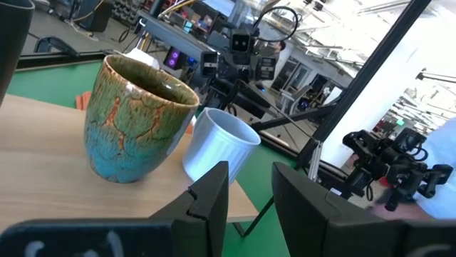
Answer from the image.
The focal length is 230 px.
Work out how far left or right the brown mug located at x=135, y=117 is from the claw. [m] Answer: left: 0.099 meters
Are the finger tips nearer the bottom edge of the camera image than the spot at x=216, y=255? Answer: no
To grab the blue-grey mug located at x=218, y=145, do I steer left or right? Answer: left
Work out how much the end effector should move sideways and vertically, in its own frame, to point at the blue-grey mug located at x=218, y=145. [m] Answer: left: 0.026 meters and down: 0.066 meters
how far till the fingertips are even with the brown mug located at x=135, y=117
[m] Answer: 0.110 meters
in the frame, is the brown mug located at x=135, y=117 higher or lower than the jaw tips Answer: higher
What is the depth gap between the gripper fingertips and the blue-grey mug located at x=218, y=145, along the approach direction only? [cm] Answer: 18.3 centimeters
